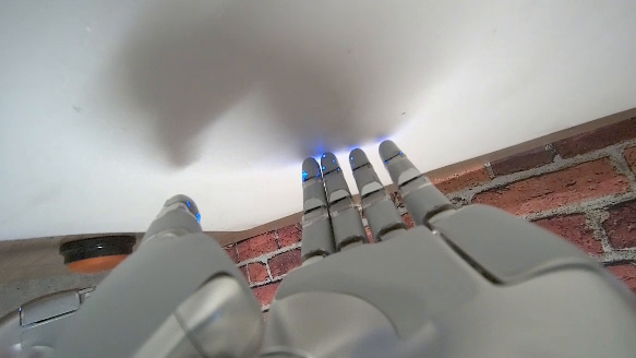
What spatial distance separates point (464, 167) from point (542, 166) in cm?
11.5

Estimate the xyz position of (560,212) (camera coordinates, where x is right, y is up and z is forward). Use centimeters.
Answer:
(38.2, -4.9, 38.2)

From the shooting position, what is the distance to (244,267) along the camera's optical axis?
2.675 ft

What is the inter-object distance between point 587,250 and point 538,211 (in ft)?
0.24

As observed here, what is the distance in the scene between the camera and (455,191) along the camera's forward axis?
0.48 meters

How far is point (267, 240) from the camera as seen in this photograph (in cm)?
77.5

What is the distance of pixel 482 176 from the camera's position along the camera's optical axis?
0.46 metres

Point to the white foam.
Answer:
(323, 75)

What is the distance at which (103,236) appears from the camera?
34.7cm

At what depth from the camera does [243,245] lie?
32.68 inches

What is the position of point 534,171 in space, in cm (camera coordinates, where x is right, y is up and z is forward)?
(37.1, 1.0, 41.9)

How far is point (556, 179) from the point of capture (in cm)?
39.8

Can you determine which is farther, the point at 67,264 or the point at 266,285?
the point at 266,285

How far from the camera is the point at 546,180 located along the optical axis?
405mm

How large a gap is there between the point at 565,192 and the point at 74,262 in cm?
74.0
